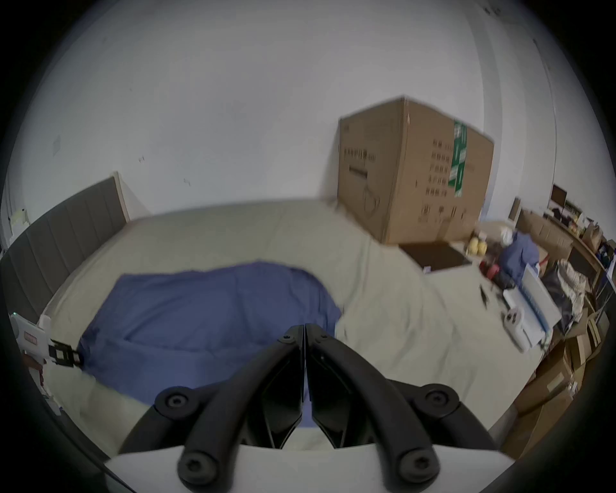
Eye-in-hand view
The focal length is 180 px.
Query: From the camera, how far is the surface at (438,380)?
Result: The depth is 20.8 cm.
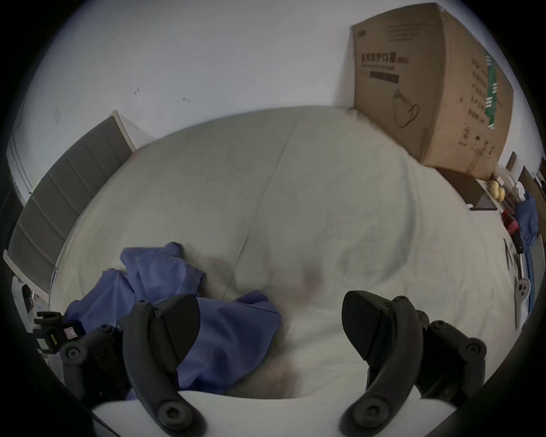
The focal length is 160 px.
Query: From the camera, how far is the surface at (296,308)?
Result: The depth is 15.8 cm.
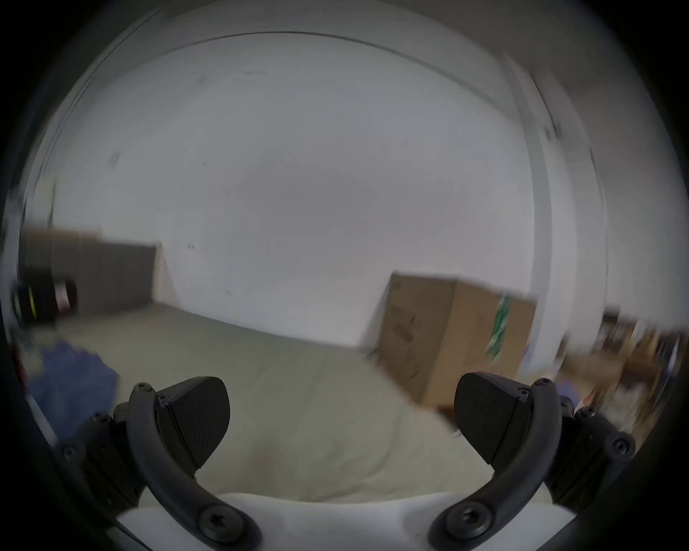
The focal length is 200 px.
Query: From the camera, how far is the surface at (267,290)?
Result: The depth is 111.9 cm.
